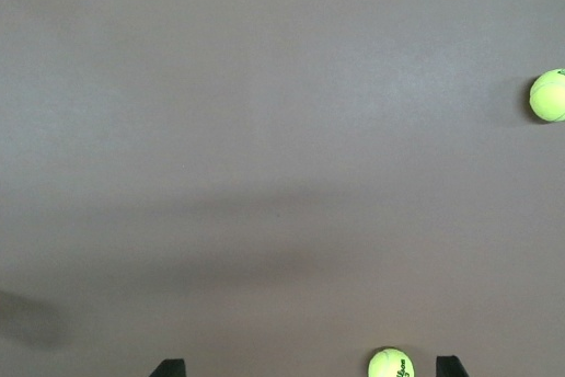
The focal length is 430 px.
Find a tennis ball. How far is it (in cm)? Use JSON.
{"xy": [557, 92], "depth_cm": 53.0}
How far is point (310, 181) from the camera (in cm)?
61.6
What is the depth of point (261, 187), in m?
0.619
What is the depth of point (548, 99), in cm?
53.9
